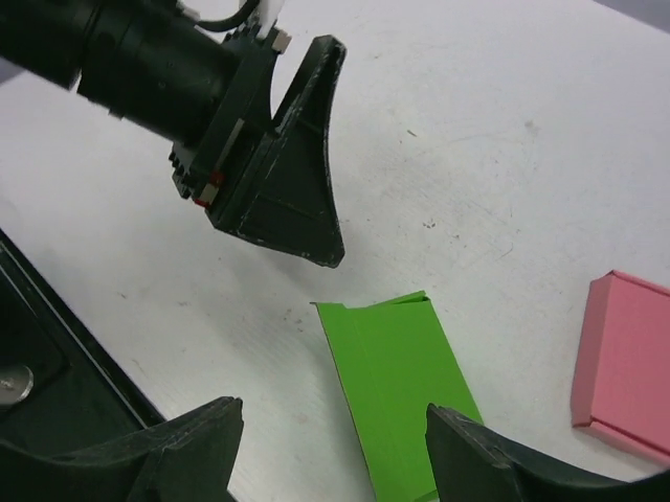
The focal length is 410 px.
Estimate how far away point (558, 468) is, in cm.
7.6
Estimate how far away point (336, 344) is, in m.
0.26
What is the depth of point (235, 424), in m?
0.13
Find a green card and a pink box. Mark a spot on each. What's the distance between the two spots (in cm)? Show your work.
Green card: pixel (396, 365), depth ~ 28.1 cm
Pink box: pixel (620, 405), depth ~ 27.8 cm
Offset in the image plane ~ 15.5 cm
Depth offset = 28.1 - 27.8 = 0.3 cm
Total distance = sqrt(offset in the image plane**2 + depth offset**2) = sqrt(15.5**2 + 0.3**2) = 15.5 cm
